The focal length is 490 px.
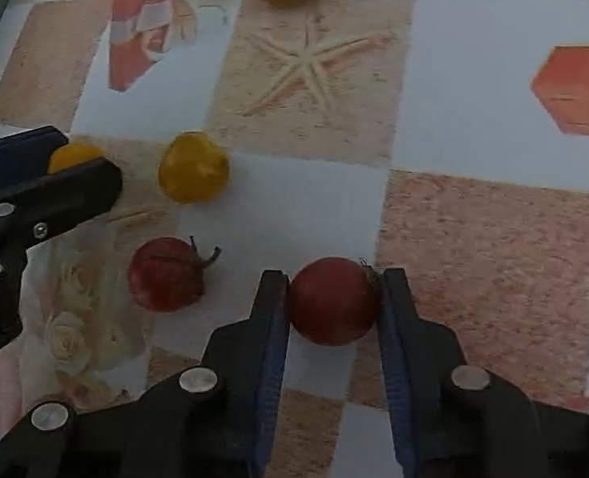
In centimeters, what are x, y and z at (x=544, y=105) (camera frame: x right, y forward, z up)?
(7.2, 12.4, 3.7)

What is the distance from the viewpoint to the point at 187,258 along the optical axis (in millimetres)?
137

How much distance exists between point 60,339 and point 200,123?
93 mm

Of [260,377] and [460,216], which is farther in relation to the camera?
[460,216]

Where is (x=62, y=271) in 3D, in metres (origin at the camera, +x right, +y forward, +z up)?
(-0.085, 0.167, -0.014)

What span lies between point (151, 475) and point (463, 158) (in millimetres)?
111

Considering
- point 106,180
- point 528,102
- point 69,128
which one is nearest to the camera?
point 528,102

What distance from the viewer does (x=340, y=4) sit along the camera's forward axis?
0.151 m

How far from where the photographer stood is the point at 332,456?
0.128 m

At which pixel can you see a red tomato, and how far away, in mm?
(332,299), 113 mm

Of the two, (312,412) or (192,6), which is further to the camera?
(192,6)

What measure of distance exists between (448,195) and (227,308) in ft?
0.234

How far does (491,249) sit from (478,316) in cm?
1.8

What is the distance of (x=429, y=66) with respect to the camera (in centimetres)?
13.7

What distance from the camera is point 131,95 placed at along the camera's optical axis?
0.560 ft

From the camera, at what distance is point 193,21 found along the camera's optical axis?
0.553 ft

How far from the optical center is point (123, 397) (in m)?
0.151

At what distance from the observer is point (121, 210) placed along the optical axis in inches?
6.41
